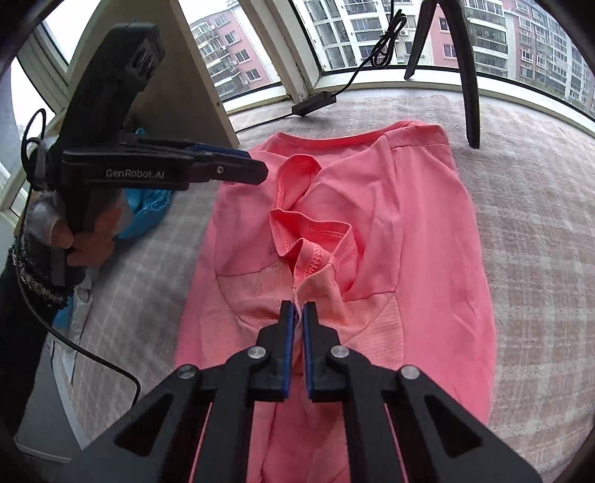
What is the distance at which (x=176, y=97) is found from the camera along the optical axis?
0.27 metres

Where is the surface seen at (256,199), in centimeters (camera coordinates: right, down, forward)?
(-3.7, -4.4, 19.9)

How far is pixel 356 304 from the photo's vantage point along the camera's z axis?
144mm

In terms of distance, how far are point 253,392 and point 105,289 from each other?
0.48 metres

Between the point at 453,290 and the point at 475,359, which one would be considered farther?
the point at 453,290

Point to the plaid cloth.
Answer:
[528,208]

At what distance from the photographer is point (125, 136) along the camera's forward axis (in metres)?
0.12

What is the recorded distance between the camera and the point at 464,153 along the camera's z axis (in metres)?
0.17

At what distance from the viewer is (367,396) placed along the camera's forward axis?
0.06 meters

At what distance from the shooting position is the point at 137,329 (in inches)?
11.16

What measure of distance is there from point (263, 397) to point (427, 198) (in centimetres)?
17.8

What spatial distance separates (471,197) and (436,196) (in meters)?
0.04

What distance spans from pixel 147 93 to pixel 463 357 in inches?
21.15

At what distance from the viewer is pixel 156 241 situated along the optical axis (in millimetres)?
345

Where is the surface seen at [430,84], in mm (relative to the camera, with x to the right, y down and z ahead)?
(205, -255, 242)

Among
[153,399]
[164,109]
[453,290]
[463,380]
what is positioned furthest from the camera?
[164,109]

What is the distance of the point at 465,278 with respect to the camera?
12.5 centimetres

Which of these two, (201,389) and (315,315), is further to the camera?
(315,315)
